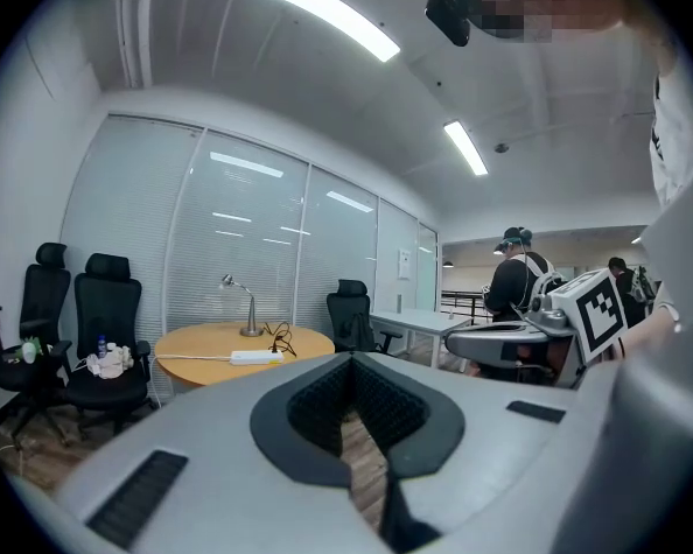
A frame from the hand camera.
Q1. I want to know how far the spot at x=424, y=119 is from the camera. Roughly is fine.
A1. roughly 191 cm

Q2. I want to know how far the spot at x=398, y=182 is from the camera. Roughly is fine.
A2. roughly 275 cm

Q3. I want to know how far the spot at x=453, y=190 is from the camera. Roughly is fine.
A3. roughly 337 cm

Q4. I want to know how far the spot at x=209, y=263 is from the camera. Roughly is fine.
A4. roughly 119 cm

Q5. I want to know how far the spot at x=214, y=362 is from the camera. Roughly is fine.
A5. roughly 59 cm

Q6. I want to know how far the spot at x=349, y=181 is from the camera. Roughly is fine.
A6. roughly 204 cm

